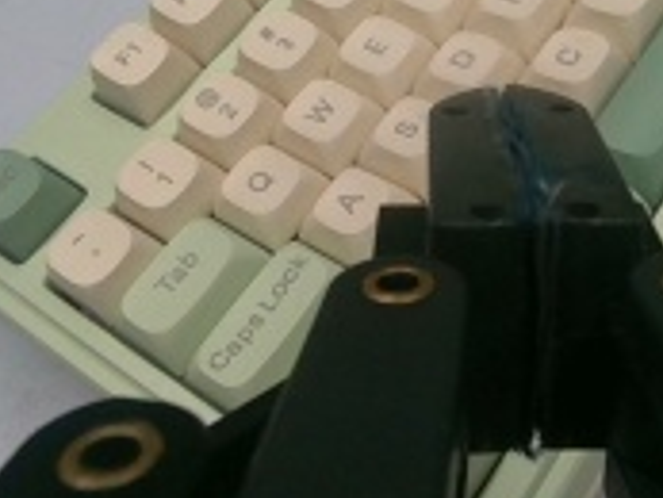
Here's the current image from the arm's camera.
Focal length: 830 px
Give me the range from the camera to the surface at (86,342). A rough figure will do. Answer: 16 cm
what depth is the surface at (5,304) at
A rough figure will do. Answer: 18 cm
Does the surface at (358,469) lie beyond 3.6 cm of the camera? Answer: yes
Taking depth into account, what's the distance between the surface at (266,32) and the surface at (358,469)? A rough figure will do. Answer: 14 cm
